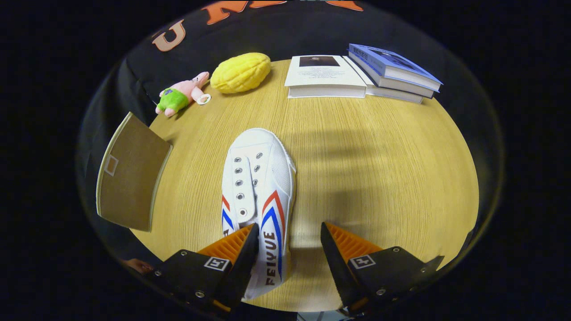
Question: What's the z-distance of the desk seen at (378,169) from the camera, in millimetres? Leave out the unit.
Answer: 183

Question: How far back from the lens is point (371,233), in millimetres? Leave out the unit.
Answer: 149

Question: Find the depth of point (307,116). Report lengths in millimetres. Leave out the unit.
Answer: 251

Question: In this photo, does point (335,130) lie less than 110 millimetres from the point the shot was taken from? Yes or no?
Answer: No.

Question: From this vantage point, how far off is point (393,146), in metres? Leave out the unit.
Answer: 0.192

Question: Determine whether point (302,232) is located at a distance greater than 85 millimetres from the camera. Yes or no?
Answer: Yes.

